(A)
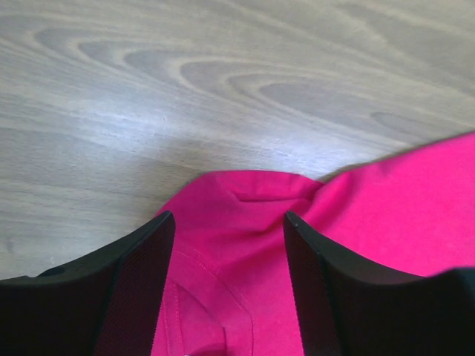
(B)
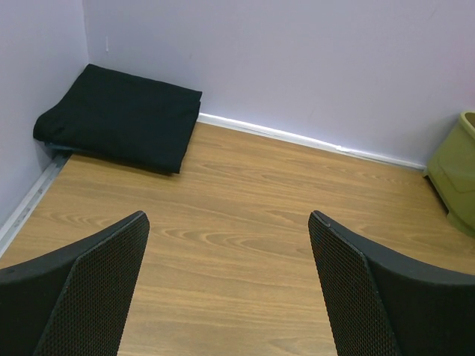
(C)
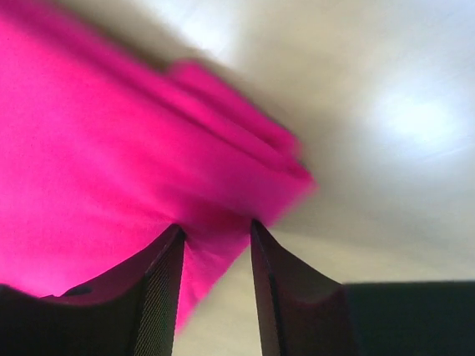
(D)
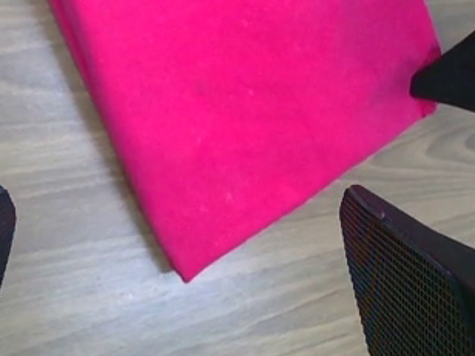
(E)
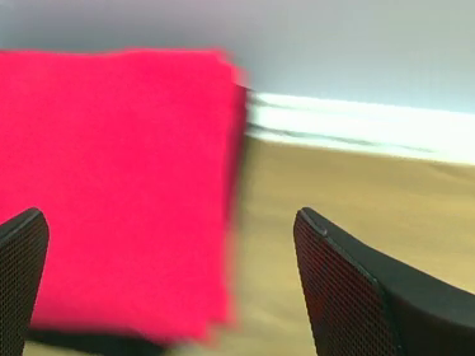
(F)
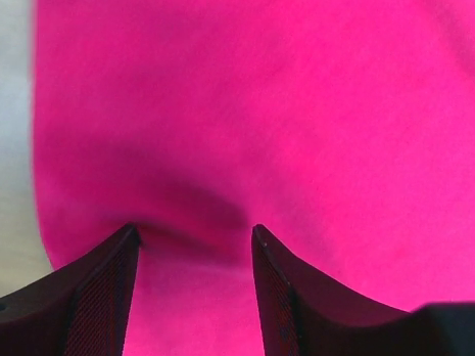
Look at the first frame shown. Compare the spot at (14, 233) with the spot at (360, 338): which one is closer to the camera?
The spot at (360, 338)

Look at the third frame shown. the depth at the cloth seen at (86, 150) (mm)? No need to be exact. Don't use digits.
One hundred thirty-three millimetres

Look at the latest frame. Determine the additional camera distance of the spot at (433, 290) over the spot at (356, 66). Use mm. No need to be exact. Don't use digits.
Thirty-six millimetres

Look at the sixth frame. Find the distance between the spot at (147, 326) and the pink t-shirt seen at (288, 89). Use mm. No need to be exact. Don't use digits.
One hundred seventeen millimetres

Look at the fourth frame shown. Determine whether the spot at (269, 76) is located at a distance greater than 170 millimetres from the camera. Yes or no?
Yes

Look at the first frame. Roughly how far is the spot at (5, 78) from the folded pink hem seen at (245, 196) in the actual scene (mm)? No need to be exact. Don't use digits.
One hundred sixty-five millimetres

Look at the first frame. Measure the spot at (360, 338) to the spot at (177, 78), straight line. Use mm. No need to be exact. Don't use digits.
One hundred eighty-one millimetres

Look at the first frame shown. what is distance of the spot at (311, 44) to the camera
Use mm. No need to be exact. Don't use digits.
Two hundred fourteen millimetres

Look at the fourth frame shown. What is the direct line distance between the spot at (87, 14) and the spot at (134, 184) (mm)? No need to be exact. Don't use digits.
Seventy-eight millimetres

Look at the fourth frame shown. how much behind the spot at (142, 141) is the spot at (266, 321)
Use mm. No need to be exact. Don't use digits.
Forty-eight millimetres

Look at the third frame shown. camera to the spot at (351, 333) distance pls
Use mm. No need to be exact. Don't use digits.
Thirty-six millimetres

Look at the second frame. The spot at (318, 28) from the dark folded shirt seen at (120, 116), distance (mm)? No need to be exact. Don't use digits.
Four hundred eighteen millimetres

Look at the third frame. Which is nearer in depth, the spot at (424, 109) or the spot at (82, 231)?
The spot at (424, 109)

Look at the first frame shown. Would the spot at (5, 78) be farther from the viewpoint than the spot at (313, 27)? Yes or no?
No

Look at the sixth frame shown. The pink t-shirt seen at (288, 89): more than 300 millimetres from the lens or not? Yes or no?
No

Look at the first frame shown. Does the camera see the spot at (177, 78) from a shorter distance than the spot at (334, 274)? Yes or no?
No

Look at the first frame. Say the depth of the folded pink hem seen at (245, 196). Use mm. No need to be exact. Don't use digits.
Two hundred eight millimetres

